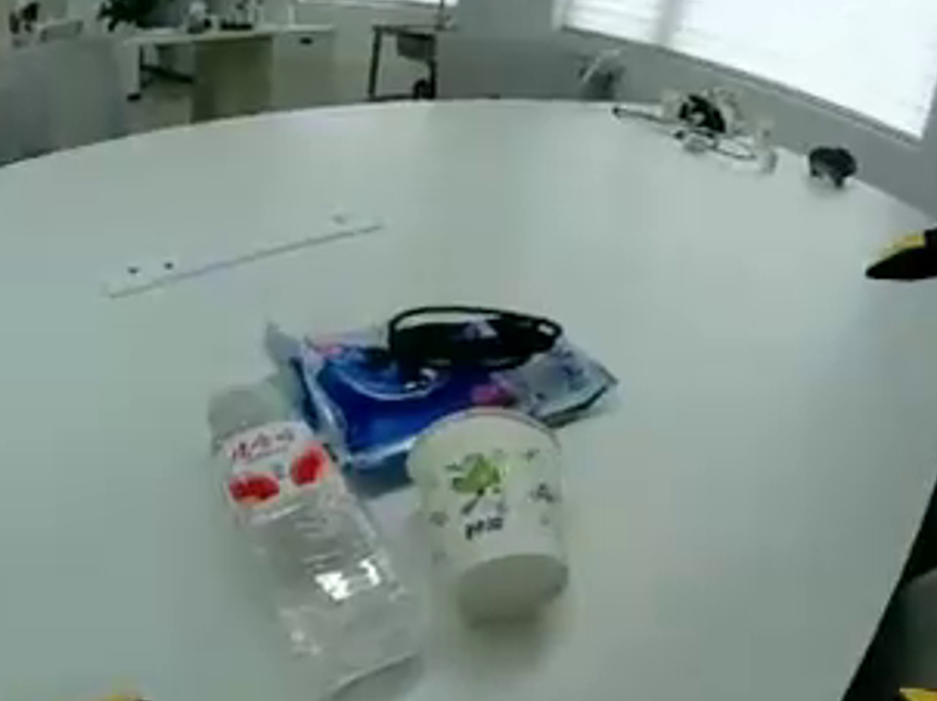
Side to side, the width of the white paper cup located at (485, 460) is about 6 cm.
